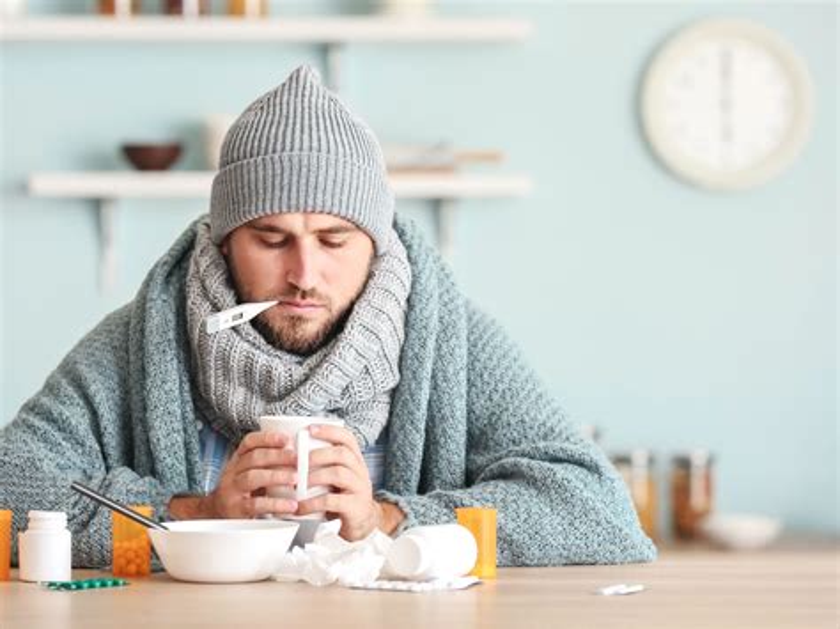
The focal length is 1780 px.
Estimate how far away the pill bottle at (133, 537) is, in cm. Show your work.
Edge pixels: (131, 507), (131, 578)
Real size ≈ 7.8 cm
Apparent size = 578 - 507 = 71 px
Distance = focal length · real size / apparent size = 1780 · 7.8 / 71 = 195.5 cm
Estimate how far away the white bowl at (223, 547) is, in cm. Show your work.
Edge pixels: (147, 534), (296, 532)
Real size ≈ 15.2 cm
Apparent size = √((296 - 147)² + (534 - 532)²) = 149 px
Distance = focal length · real size / apparent size = 1780 · 15.2 / 149 = 181.6 cm
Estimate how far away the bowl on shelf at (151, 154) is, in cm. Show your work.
Edge pixels: (121, 152), (183, 151)
Real size ≈ 15.4 cm
Apparent size = √((183 - 121)² + (152 - 151)²) = 62 px
Distance = focal length · real size / apparent size = 1780 · 15.4 / 62 = 442.1 cm
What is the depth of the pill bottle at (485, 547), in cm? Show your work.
Edge pixels: (480, 507), (480, 579)
Real size ≈ 7.8 cm
Apparent size = 579 - 507 = 72 px
Distance = focal length · real size / apparent size = 1780 · 7.8 / 72 = 192.8 cm
